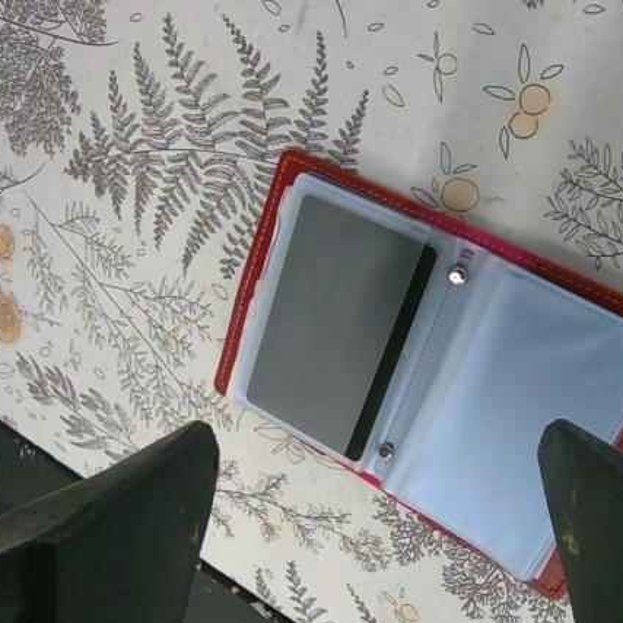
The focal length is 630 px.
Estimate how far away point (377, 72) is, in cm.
21.4
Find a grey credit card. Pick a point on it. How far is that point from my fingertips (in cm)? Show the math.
Where the fingertips would meet: pixel (377, 435), depth ≈ 14.9 cm
Grey credit card: pixel (355, 273), depth ≈ 21.9 cm
Forward = object depth - fingertip depth = 21.9 - 14.9 = 7.0 cm
Right of the fingertips ≈ -0.8 cm
Down from the fingertips ≈ -4.7 cm
Straight-line distance = √(forward² + right² + down²) = √(7.0² + (-0.8)² + (-4.7)²) = 8.5 cm
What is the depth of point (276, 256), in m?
0.23
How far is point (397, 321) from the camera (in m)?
0.22
